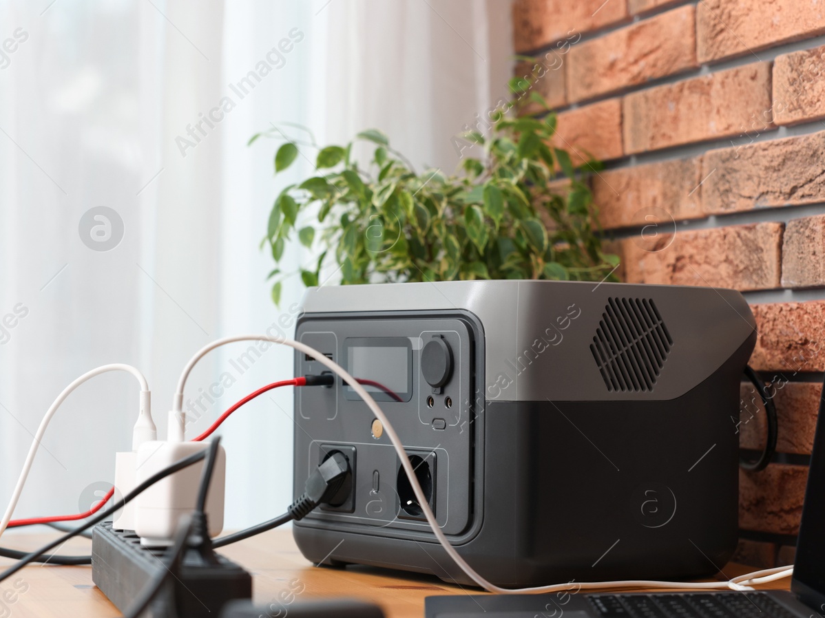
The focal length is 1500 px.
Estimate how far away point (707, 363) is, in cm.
102.9
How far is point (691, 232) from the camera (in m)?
1.21
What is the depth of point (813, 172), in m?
1.09
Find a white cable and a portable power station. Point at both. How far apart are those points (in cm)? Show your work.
White cable: pixel (419, 492), depth ≈ 96.5 cm
Portable power station: pixel (529, 426), depth ≈ 96.3 cm
Difference in the image plane ≈ 8.3 cm
Depth difference = 96.5 − 96.3 = 0.2 cm
Total distance = √(difference in the image plane² + depth difference²) = √(8.3² + 0.2²) = 8.3 cm
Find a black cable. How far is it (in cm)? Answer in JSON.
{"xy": [195, 548], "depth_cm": 79.7}
